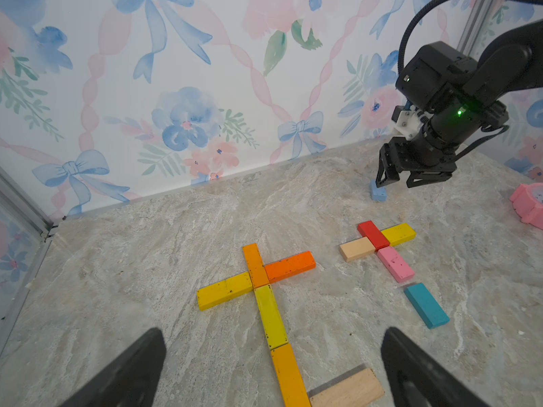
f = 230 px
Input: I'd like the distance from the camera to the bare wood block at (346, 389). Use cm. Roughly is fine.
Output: That's 28 cm.
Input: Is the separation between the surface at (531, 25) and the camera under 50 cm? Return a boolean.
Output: true
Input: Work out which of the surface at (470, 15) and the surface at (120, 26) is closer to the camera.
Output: That's the surface at (120, 26).
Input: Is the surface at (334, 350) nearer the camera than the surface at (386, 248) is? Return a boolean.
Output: true
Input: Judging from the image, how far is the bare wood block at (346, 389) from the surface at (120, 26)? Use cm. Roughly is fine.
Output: Close to 64 cm.
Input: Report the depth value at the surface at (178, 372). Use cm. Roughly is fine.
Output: 31 cm.
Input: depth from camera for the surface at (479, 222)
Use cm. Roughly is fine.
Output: I'd say 47 cm.
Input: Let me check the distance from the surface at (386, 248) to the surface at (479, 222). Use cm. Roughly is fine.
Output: Roughly 23 cm.
